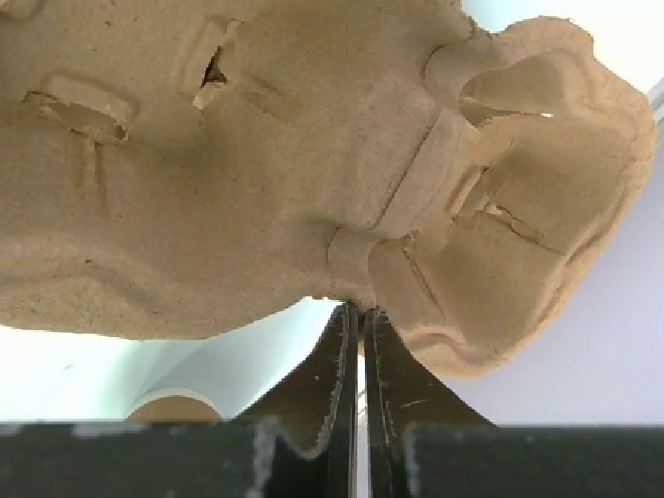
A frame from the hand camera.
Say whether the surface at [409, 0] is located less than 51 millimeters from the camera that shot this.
No
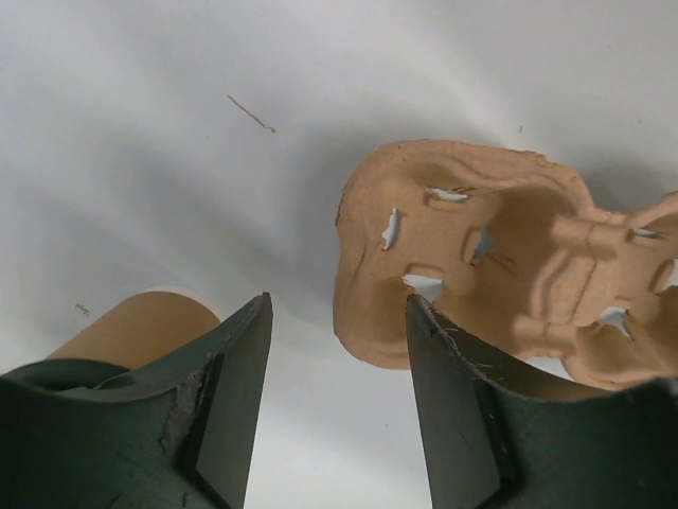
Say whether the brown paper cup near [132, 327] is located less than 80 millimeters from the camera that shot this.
No
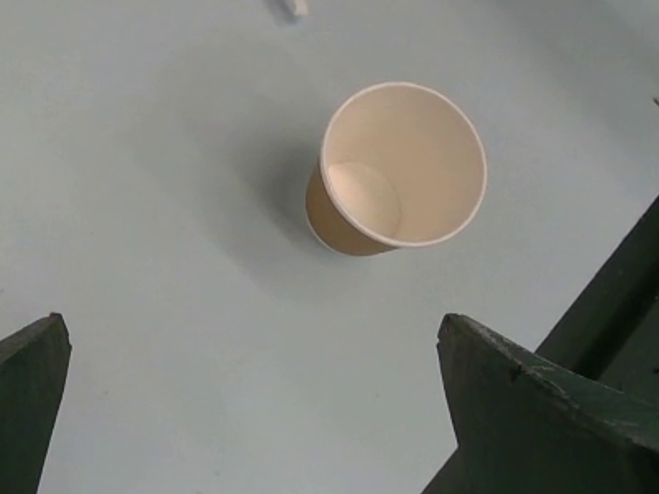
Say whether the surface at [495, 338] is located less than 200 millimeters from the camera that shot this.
Yes
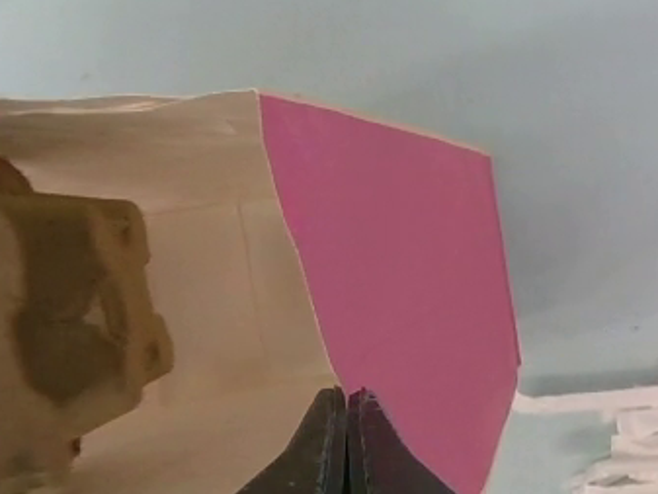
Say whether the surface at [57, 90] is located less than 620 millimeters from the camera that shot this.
Yes
